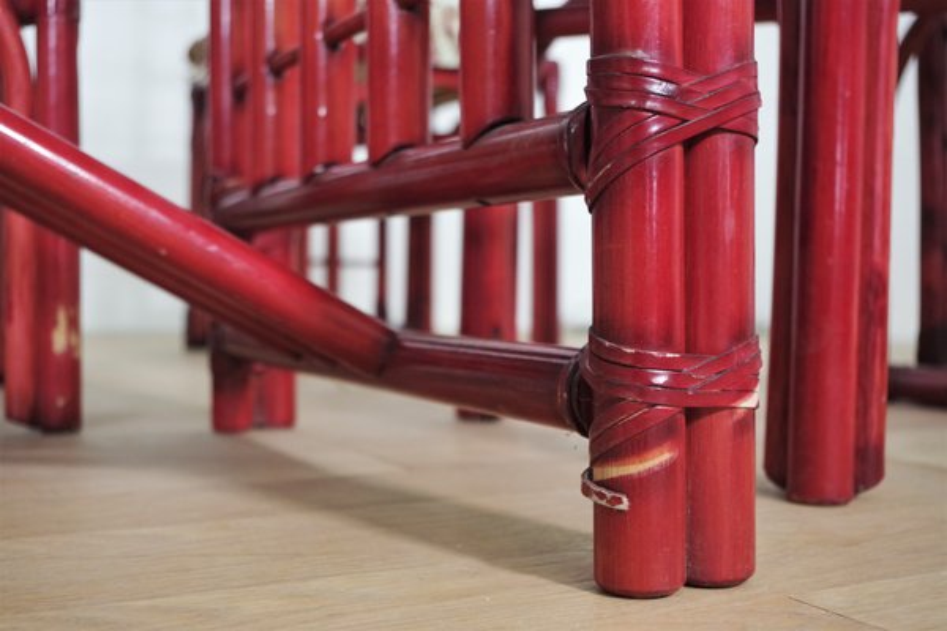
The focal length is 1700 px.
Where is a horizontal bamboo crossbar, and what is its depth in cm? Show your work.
Pixel: (420, 179)
Edge pixels: (215, 216), (581, 150)
Size in pixels = sqrt((581 - 215)^2 + (216 - 150)^2) = 372 px
Real size ≈ 16.4 cm
Distance = focal length * real size / size in pixels = 1700 * 16.4 / 372 = 74.9 cm
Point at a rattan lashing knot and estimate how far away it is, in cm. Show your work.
Pixel: (655, 398)
Edge pixels: (589, 436), (758, 343)
Size in pixels = sqrt((758 - 589)^2 + (436 - 343)^2) = 193 px
Real size ≈ 7.0 cm
Distance = focal length * real size / size in pixels = 1700 * 7.0 / 193 = 61.7 cm
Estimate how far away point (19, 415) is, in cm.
111.3
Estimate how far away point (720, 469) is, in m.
0.627
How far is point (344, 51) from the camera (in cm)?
91.7
